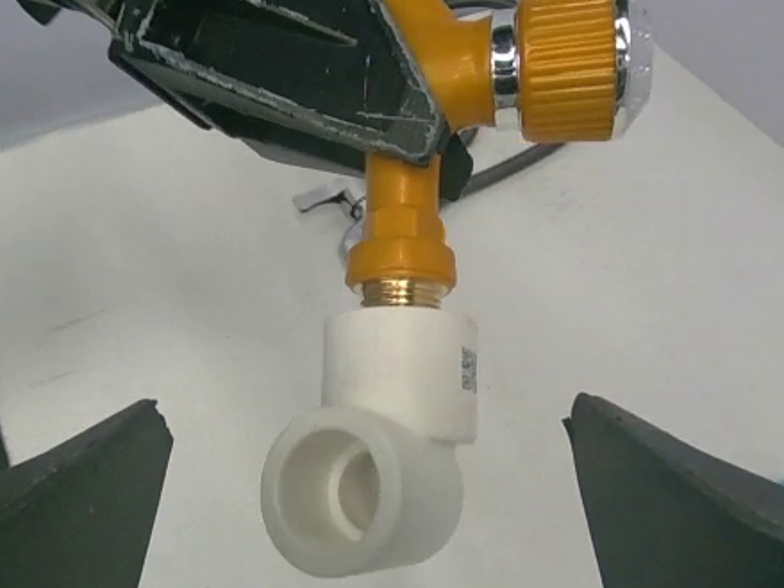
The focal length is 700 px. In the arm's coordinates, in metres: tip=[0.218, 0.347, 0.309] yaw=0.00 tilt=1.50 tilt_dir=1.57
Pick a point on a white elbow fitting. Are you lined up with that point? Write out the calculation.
White elbow fitting: at (363, 490)
Going straight down, the gripper lands at: (368, 416)
Error right in the picture ≈ -0.001 m
Error up in the picture ≈ -0.013 m
Picture right, in the arm's axes = (cos(yaw), sin(yaw)) = (cos(0.00), sin(0.00)) = (1.000, 0.000)
Picture up, in the arm's axes = (-sin(yaw), cos(yaw)) = (0.000, 1.000)
Move = error right × picture right + error up × picture up = -0.001 × (1.000, 0.000) + (-0.013) × (0.000, 1.000) = (-0.001, -0.013) m
New position = tip + move = (0.218, 0.347) + (-0.001, -0.013) = (0.217, 0.334) m
Length of the move = √((-0.001)² + (-0.013)²) = 0.013 m
Lined up (within 0.02 m)? 0.013 < 0.02, so yes
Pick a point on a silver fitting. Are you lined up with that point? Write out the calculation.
Silver fitting: at (506, 49)
Going straight down, the gripper lands at: (368, 416)
Error right in the picture ≈ 0.030 m
Error up in the picture ≈ 0.076 m
Picture right, in the arm's axes = (cos(yaw), sin(yaw)) = (cos(0.00), sin(0.00)) = (1.000, 0.000)
Picture up, in the arm's axes = (-sin(yaw), cos(yaw)) = (0.000, 1.000)
Move = error right × picture right + error up × picture up = 0.030 × (1.000, 0.000) + 0.076 × (0.000, 1.000) = (0.030, 0.076) m
New position = tip + move = (0.218, 0.347) + (0.030, 0.076) = (0.248, 0.423) m
Length of the move = √(0.030² + 0.076²) = 0.082 m
Lined up (within 0.02 m)? 0.082 ≥ 0.02, so no
